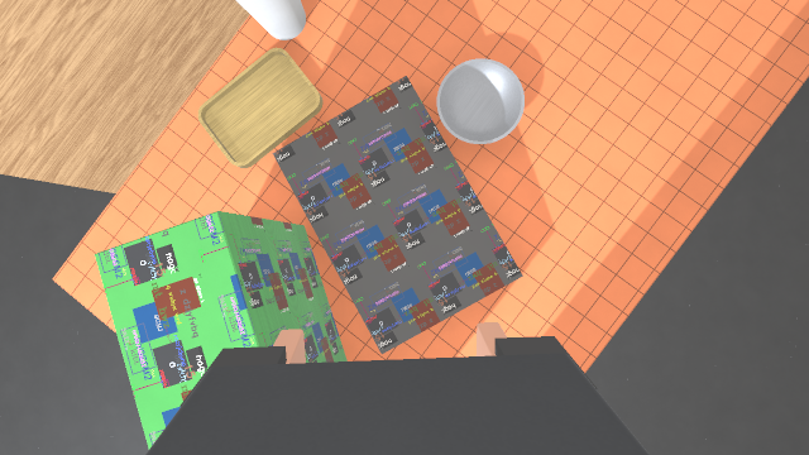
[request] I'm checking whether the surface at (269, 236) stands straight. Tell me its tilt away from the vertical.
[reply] 0 degrees
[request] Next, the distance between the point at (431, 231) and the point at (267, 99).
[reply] 22.7 centimeters
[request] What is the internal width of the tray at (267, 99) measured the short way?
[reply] 7.5 centimeters
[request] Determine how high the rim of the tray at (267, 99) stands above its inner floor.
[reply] 0.8 centimeters
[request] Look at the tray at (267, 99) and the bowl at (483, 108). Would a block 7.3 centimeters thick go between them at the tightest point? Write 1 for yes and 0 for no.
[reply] 1
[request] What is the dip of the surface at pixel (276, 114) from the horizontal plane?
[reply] 0 degrees
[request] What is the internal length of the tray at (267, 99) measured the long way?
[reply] 11.2 centimeters
